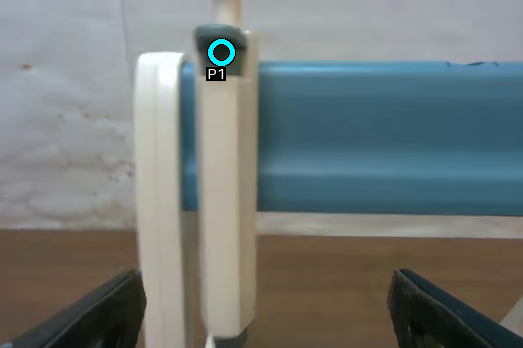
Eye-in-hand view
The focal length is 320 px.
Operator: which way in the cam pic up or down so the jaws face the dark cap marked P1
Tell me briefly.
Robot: Camera frame says up.
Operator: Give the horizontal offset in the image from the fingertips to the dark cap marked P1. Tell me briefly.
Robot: Best guess: 2 centimeters to the left.
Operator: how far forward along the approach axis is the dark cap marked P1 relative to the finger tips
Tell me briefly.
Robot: Looks like 5 centimeters.
